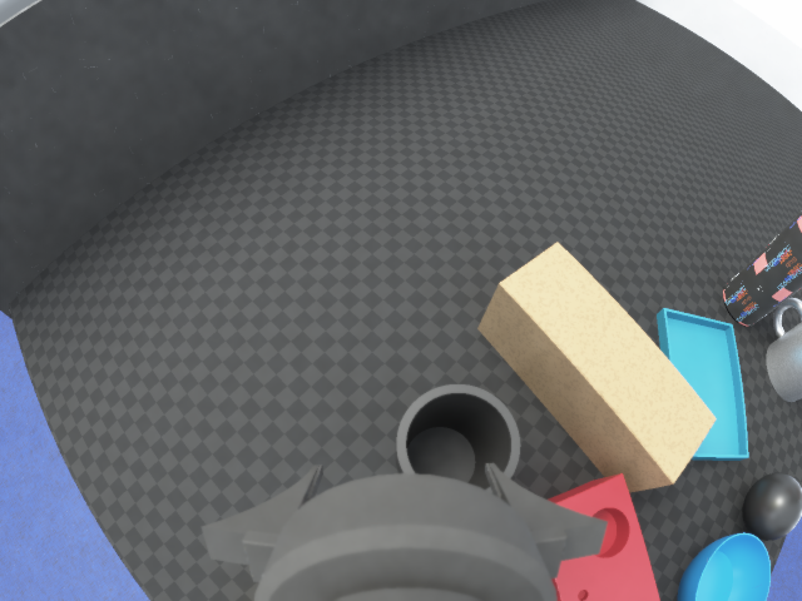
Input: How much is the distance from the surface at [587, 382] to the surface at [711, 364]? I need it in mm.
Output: 185
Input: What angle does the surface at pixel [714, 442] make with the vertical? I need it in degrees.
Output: 90
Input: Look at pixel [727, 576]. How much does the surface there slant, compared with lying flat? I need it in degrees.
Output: 2
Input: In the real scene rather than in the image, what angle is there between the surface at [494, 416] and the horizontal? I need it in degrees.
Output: 89
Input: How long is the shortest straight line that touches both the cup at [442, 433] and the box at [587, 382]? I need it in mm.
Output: 53
